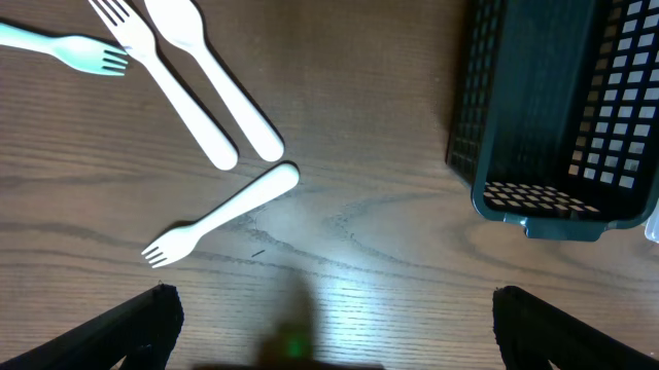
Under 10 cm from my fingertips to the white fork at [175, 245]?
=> no
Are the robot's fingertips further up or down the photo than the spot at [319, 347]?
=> up
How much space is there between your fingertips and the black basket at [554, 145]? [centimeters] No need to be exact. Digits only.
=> 29
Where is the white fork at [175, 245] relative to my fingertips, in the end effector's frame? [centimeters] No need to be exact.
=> 14 to the left, 11 down, 17 forward
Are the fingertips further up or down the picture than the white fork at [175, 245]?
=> down
